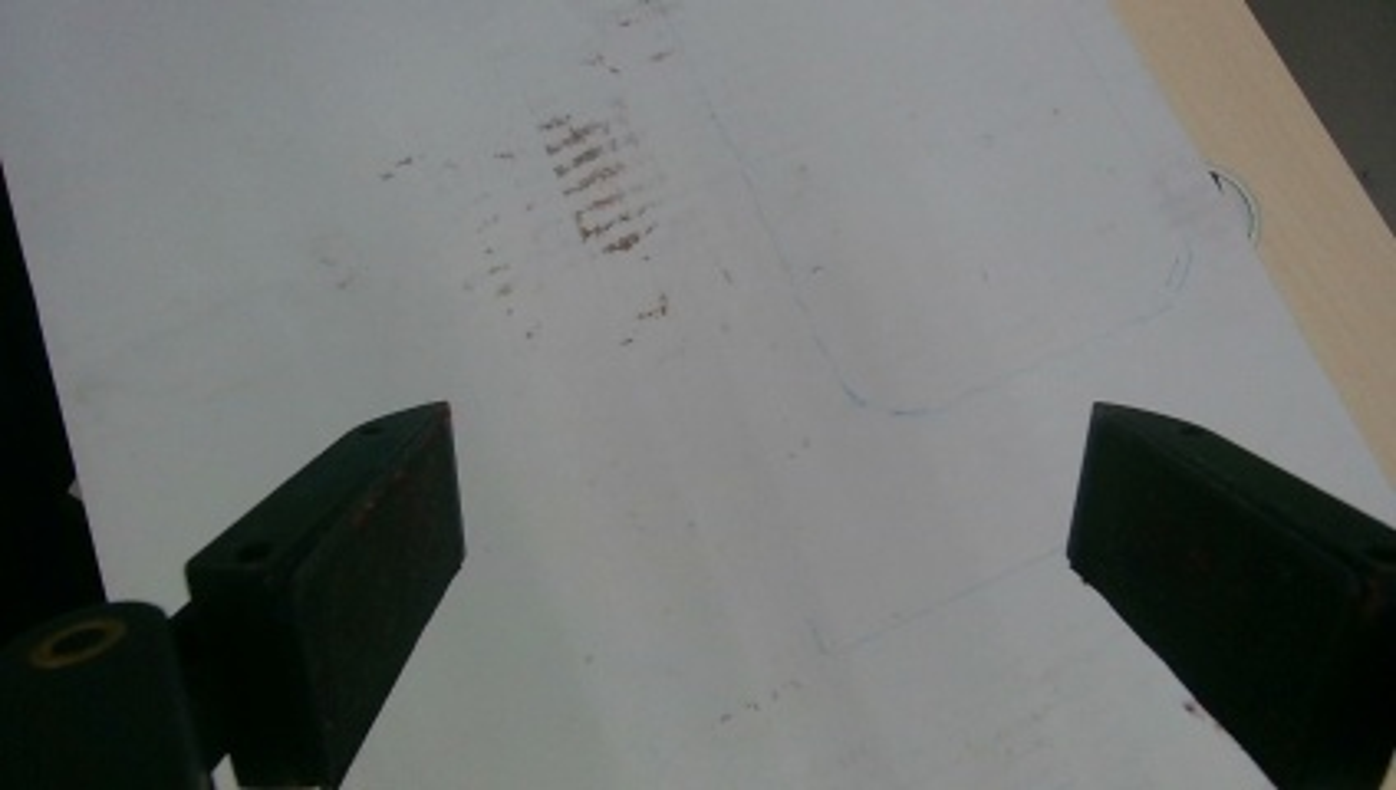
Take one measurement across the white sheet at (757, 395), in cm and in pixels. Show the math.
Physical size: about 54.1 cm
Endpoints: (60, 395), (1338, 395)
Apparent size = 1338 - 60 = 1278 px
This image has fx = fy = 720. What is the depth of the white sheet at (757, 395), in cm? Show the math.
Distance = focal length * physical size / apparent size = 720 * 54.1 / 1278 = 30.5 cm
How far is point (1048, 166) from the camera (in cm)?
32.7
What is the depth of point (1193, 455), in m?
0.08
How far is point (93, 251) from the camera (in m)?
0.30
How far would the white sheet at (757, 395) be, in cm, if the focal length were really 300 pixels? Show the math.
Distance = focal length * physical size / apparent size = 300 * 54.1 / 1278 = 12.7 cm
